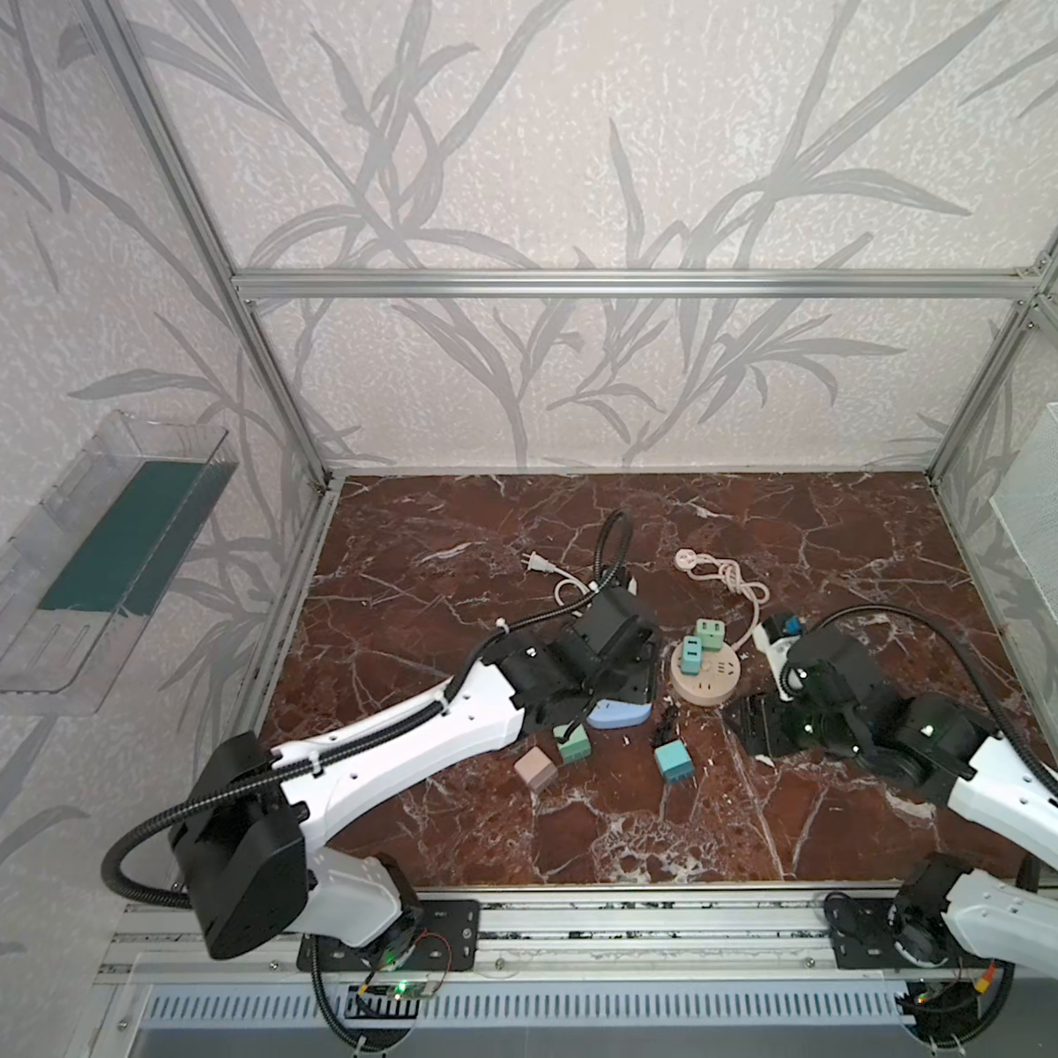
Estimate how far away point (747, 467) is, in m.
1.275
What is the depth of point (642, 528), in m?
1.162
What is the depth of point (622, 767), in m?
0.885
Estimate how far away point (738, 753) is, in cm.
89.7
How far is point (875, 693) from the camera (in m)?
0.586
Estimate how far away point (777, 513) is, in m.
1.186
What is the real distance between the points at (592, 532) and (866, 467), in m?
0.565
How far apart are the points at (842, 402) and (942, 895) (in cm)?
80.3
